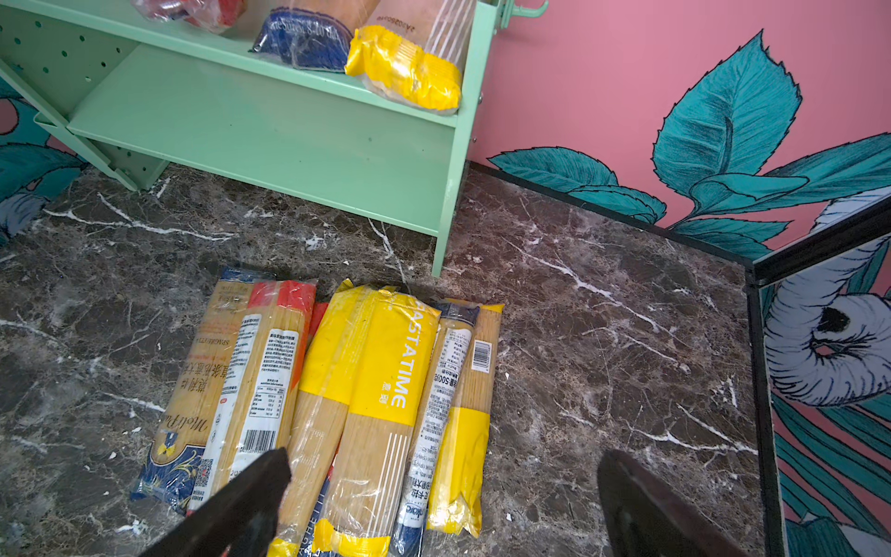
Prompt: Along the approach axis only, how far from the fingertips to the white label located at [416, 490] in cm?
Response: 14.8 cm.

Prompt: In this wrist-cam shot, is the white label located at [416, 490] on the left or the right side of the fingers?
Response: Left.

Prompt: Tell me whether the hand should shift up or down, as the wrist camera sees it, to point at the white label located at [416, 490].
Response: Down.

